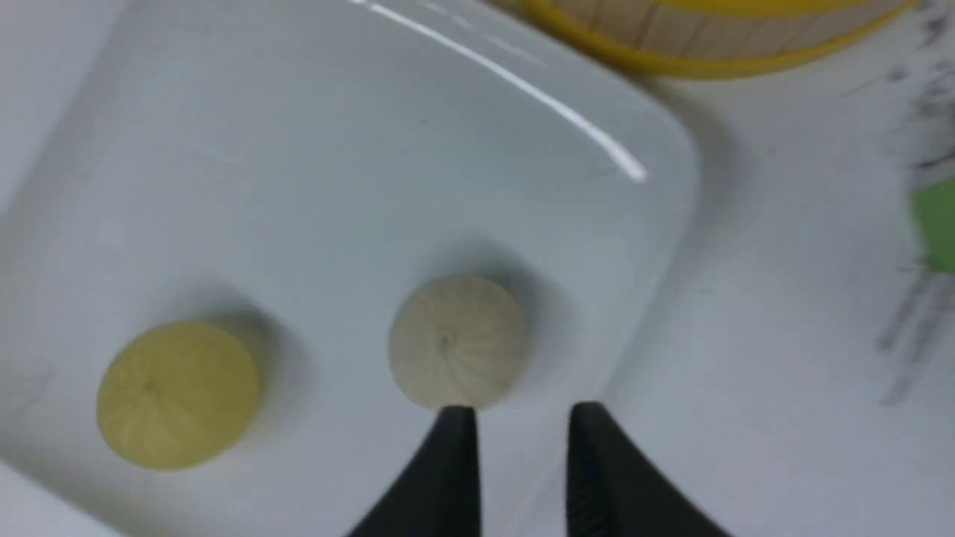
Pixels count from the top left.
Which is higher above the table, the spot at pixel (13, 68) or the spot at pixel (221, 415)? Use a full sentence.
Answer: Of the spot at pixel (13, 68) and the spot at pixel (221, 415), the spot at pixel (221, 415) is higher.
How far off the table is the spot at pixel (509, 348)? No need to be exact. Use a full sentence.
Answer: Measured up from the table, the spot at pixel (509, 348) is at 38 mm.
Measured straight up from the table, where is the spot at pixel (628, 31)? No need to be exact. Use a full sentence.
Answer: Measured up from the table, the spot at pixel (628, 31) is at 41 mm.
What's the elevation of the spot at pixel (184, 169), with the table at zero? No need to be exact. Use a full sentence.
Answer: The spot at pixel (184, 169) is 0 mm above the table.
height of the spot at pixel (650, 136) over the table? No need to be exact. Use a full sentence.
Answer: Measured up from the table, the spot at pixel (650, 136) is at 16 mm.
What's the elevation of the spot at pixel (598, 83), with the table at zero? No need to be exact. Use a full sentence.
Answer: The spot at pixel (598, 83) is 16 mm above the table.
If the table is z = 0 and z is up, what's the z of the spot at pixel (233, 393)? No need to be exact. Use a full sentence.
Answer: The spot at pixel (233, 393) is 30 mm above the table.
